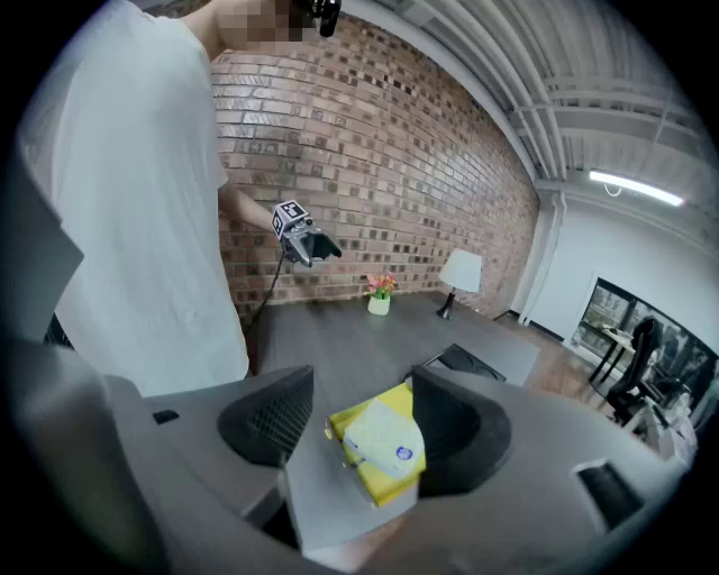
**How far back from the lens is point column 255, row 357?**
45.0 centimeters.

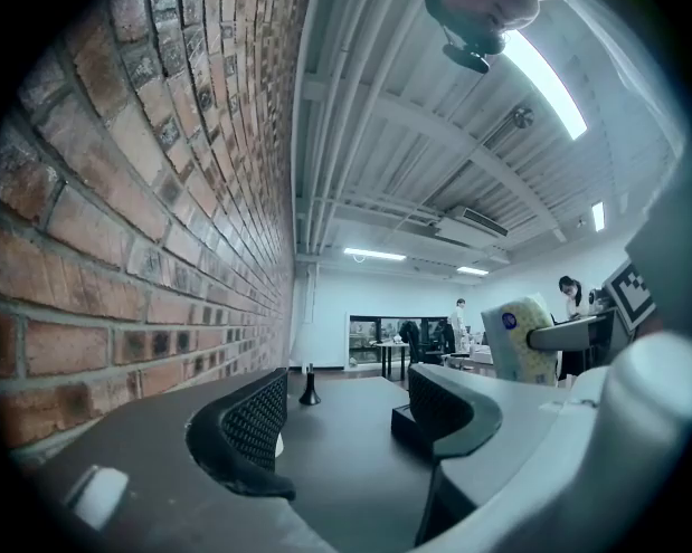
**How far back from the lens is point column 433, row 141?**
148.8 centimeters.

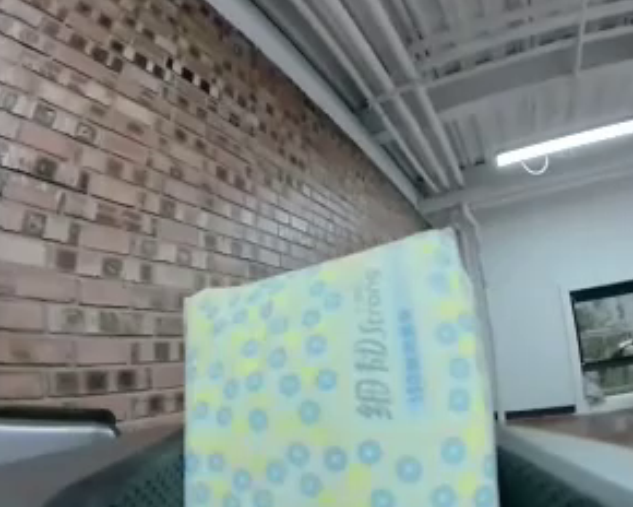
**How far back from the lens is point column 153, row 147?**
84.9 centimeters.

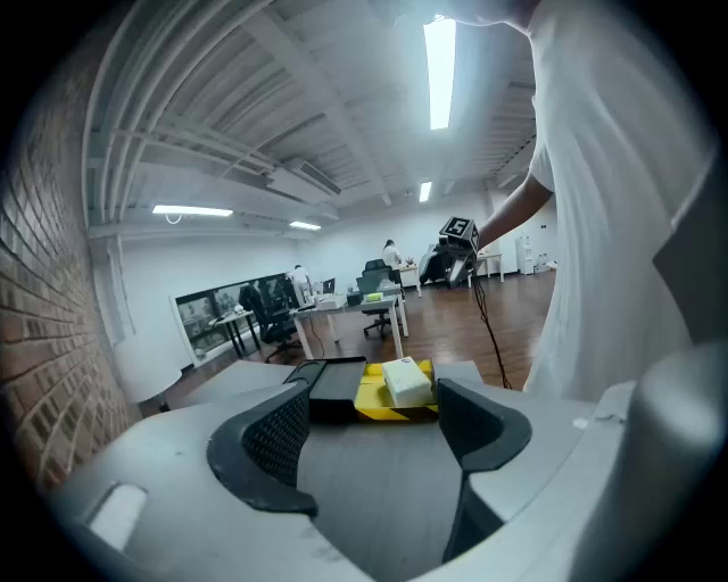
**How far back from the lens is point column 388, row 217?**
494.1 centimeters.

